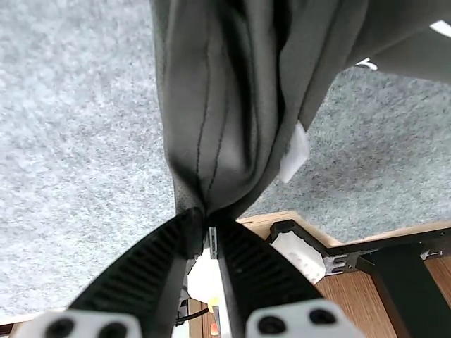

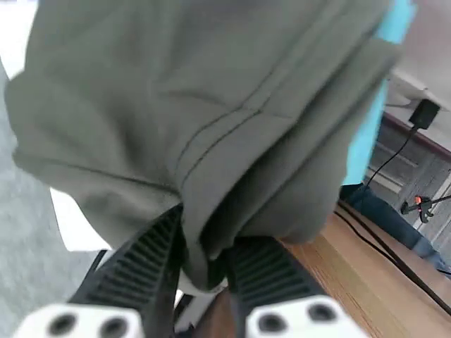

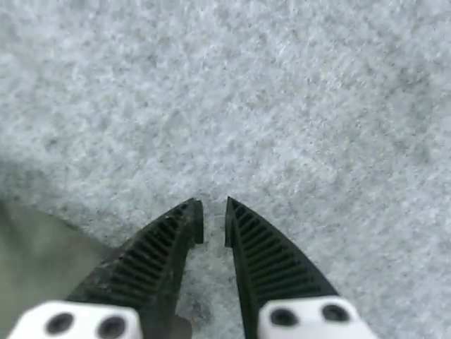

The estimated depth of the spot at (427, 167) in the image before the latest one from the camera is 120.6cm.
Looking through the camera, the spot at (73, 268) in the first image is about 24.5cm away.
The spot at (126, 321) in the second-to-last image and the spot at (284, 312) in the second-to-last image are 3.6cm apart.
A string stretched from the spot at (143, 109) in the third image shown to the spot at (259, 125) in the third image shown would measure 4.3cm.
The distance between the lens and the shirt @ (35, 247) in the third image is 10.4cm.
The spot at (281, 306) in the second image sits 7.6cm from the camera.
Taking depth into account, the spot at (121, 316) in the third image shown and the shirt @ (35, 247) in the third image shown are 5.0cm apart.
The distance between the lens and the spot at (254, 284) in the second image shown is 8.9cm.
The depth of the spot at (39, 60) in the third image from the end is 13.0cm.
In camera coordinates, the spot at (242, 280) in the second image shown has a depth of 9.1cm.
